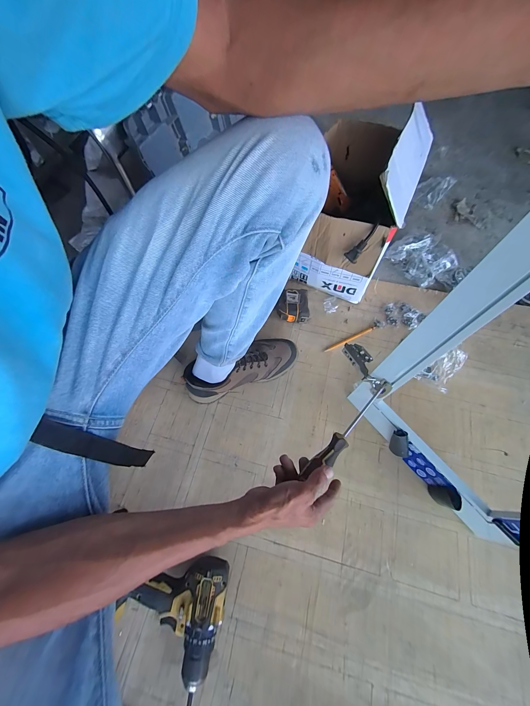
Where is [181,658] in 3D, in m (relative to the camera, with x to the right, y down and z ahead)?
(-0.130, 0.476, 0.422)

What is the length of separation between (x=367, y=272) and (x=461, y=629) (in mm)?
630

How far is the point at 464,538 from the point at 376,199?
0.720 meters

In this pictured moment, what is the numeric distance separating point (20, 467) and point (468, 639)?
680 millimetres

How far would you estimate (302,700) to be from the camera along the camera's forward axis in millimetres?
409

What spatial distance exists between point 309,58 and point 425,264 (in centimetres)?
65.8

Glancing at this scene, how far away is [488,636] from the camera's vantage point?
43.6 cm

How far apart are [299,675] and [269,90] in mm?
737

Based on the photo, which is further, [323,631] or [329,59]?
[323,631]

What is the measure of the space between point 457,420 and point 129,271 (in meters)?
0.667

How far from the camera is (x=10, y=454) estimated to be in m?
0.222

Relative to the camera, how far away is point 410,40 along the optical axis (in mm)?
164

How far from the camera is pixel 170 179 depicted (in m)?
0.258

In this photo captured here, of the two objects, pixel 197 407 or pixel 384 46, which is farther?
pixel 197 407

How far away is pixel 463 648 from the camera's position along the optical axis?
1.407ft

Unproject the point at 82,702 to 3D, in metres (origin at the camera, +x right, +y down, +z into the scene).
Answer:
(-0.147, 0.283, 0.219)

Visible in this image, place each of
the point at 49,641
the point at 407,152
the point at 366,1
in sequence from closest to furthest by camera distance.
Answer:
the point at 366,1, the point at 49,641, the point at 407,152

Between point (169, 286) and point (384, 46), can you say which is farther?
point (169, 286)

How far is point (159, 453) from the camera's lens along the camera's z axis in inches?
22.10

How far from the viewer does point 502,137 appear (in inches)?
38.87

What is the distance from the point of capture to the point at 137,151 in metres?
0.464

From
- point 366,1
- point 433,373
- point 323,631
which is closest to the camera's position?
point 366,1

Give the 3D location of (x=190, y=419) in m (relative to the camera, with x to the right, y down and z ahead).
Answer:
(-0.161, 0.145, 0.586)
